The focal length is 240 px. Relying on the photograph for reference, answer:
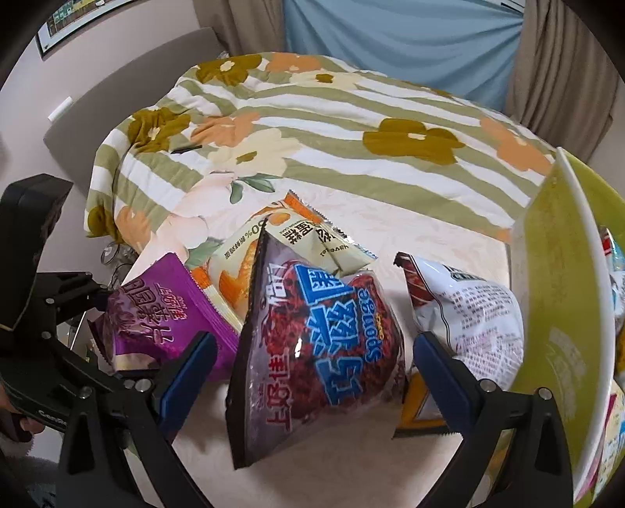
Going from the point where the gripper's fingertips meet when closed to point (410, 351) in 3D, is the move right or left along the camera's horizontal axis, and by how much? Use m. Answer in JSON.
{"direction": "right", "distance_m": 0.070}

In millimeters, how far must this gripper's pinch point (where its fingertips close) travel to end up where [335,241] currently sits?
60

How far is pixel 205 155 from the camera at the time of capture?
59.0cm

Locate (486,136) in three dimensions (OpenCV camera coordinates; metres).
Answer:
(0.513, -0.387, 0.496)

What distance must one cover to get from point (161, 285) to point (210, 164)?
56.0cm

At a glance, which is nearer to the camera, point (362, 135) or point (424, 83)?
point (362, 135)

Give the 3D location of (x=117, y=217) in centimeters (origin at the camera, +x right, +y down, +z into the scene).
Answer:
(-60.4, -15.0, 53.8)

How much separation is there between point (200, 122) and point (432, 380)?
0.897 meters

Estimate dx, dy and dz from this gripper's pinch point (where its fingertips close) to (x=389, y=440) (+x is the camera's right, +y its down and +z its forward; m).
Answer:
(0.053, 0.089, 0.004)

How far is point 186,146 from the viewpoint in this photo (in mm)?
607

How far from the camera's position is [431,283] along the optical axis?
114 mm

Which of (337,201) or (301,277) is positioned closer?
(301,277)

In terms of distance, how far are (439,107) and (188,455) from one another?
3.107 feet

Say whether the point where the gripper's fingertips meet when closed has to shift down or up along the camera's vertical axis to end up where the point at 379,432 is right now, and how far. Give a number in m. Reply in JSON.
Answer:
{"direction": "down", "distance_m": 0.083}

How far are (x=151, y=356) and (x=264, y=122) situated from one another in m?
0.735

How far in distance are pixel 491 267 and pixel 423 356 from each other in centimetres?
14.9

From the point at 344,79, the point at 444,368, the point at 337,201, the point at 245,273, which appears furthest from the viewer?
the point at 344,79

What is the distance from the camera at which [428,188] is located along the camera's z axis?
434 mm

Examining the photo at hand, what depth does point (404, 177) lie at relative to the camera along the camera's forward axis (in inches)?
17.96

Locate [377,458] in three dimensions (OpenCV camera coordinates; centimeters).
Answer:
(4.6, 13.9, 12.8)

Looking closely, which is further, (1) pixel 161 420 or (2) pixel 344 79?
(2) pixel 344 79

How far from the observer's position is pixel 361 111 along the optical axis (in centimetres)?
59.1

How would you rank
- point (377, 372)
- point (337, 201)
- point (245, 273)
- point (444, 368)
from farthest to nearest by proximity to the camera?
point (337, 201)
point (245, 273)
point (377, 372)
point (444, 368)

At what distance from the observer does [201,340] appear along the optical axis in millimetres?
94

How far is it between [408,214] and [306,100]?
0.664 meters

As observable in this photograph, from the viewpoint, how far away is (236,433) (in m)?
0.071

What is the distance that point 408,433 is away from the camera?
3.25 inches
